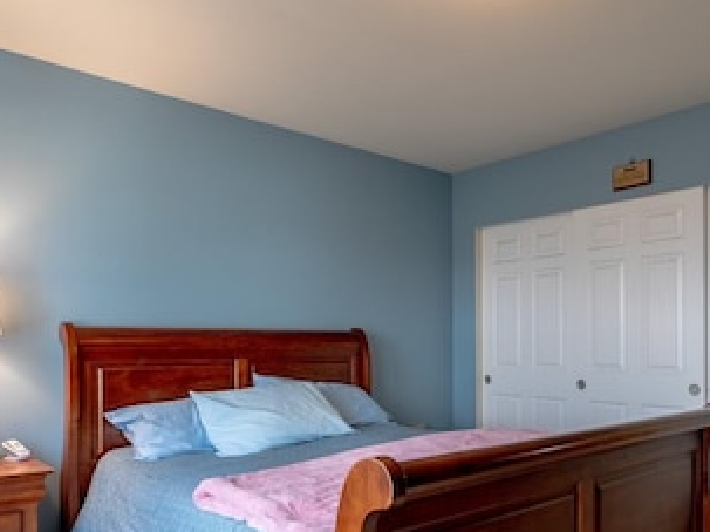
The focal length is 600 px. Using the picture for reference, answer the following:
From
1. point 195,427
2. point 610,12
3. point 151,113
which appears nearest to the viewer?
point 610,12

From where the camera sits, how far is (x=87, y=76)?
3.15 metres

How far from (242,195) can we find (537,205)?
1.88m

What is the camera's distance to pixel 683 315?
124 inches

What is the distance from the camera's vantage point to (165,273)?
3254 mm

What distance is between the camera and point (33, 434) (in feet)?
9.15

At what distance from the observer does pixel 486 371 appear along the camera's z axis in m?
4.26

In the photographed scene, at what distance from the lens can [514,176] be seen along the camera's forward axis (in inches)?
164

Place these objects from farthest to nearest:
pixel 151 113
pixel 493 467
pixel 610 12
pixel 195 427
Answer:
pixel 151 113 > pixel 195 427 > pixel 610 12 > pixel 493 467

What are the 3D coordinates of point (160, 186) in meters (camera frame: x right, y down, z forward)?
(-0.95, -0.37, 3.30)

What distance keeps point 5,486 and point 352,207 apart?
2428mm

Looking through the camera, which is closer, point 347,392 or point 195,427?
point 195,427

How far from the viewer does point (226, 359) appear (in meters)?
3.30

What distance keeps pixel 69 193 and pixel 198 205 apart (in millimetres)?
604

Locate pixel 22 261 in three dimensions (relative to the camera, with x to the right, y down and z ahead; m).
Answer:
(-1.42, 0.01, 2.88)

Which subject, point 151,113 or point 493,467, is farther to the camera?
point 151,113

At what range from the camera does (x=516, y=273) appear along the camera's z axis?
4.13 meters

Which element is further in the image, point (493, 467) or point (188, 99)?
point (188, 99)

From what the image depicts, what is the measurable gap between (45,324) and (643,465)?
2.57m

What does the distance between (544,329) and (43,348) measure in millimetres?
2832

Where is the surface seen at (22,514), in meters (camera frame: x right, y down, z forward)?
(-1.23, 0.95, 2.36)

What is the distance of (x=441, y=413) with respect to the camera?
433cm

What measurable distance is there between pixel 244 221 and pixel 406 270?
122 cm
